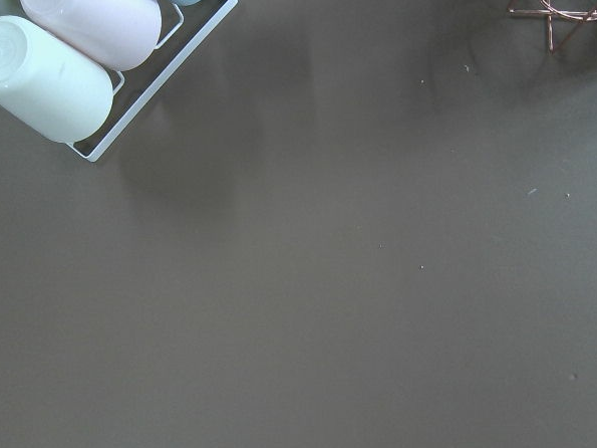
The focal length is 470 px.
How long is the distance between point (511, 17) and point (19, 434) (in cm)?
62.2

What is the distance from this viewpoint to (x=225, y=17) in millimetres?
486

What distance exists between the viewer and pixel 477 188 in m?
0.444

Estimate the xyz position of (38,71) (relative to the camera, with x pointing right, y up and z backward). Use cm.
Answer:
(-18.1, 10.6, -32.3)

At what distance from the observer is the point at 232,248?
44.7cm

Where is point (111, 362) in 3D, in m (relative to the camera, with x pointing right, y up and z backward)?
(-0.174, -0.129, -0.436)

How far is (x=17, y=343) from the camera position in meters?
0.444

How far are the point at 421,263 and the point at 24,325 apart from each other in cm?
38.2

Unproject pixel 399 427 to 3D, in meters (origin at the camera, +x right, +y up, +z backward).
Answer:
(0.089, -0.180, -0.414)

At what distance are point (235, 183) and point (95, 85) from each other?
0.150 metres

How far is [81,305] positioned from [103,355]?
5.2cm

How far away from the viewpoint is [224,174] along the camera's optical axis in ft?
1.508

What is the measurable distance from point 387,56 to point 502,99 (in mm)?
120

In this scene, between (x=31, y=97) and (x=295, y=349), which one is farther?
(x=295, y=349)

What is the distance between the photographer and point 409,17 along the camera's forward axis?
475mm

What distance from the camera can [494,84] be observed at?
1.507ft

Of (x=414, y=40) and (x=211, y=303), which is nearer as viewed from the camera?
(x=211, y=303)

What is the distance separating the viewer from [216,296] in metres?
0.441

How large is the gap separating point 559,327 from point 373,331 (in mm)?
166

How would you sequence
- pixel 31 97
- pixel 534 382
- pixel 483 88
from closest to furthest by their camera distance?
pixel 31 97, pixel 534 382, pixel 483 88

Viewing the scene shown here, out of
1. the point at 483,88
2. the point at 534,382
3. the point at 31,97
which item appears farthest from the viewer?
the point at 483,88

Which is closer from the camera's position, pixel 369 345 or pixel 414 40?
pixel 369 345

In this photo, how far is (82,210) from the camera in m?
0.461
